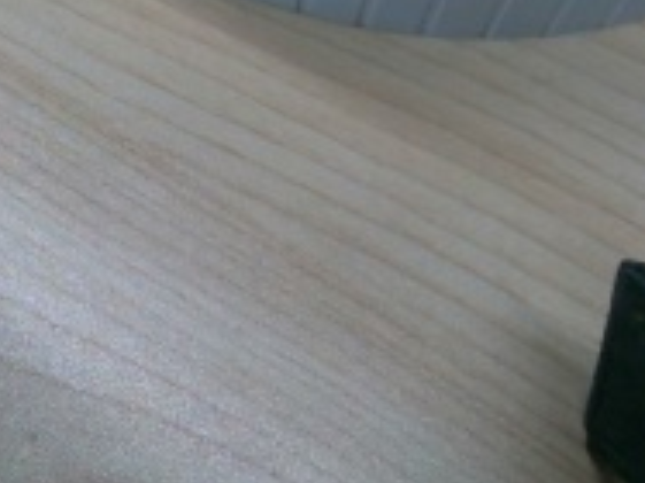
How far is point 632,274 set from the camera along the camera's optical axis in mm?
85

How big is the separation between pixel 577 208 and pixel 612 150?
1.3cm

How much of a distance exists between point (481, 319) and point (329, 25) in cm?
5.4

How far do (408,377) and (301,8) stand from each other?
0.063 metres

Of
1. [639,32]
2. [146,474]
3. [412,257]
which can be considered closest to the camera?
[146,474]

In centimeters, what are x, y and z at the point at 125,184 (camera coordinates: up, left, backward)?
(0.8, 2.9, -10.7)

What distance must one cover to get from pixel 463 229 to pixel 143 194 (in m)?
0.046

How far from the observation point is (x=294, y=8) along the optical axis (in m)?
0.127

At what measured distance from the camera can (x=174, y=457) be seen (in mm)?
92

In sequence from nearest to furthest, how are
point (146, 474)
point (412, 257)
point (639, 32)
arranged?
point (146, 474) < point (412, 257) < point (639, 32)

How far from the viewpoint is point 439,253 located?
11.2 centimetres

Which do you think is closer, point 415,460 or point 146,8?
point 415,460

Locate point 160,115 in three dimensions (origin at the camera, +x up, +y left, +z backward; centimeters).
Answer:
(2.0, 2.5, -11.4)

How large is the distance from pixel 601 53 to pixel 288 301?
7.0 cm

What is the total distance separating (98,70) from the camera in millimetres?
115

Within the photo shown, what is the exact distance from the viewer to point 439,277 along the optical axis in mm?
110

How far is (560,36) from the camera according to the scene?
0.135 meters

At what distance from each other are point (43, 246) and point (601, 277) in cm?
7.8

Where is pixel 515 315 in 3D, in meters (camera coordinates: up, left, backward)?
(-0.010, -0.025, -0.110)

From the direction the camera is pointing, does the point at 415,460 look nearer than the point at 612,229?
Yes

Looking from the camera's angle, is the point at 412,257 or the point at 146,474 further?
the point at 412,257

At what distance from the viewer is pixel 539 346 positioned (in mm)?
108

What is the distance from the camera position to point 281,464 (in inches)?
3.70
